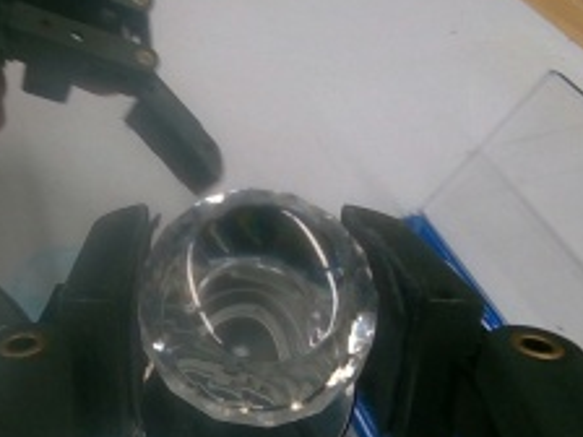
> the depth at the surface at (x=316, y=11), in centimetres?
Approx. 42.3 cm.
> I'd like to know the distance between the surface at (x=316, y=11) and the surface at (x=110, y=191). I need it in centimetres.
Approx. 22.5 cm.
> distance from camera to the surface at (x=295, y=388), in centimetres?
Approx. 8.0 cm.
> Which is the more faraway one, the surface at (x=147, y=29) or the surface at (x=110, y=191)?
The surface at (x=110, y=191).
